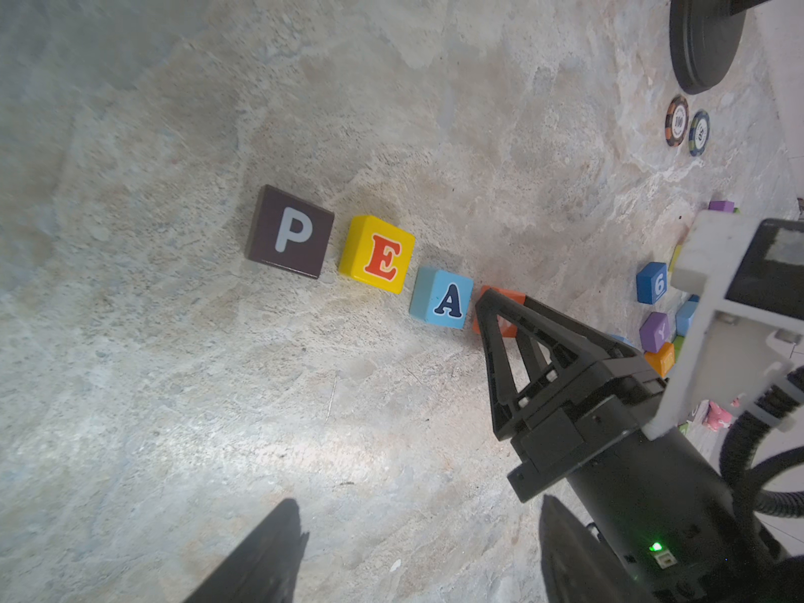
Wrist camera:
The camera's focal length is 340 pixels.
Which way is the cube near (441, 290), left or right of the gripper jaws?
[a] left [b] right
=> [b]
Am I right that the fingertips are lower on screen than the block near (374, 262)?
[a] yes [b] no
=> [a]
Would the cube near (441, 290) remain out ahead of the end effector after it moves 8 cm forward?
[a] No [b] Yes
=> [b]
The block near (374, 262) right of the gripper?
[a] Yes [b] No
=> [b]
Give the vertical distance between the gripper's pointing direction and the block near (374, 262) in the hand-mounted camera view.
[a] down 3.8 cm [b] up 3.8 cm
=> [b]
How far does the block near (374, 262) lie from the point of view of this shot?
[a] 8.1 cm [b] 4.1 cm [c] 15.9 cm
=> [c]
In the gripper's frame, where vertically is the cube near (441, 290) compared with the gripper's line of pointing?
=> up 1.6 cm
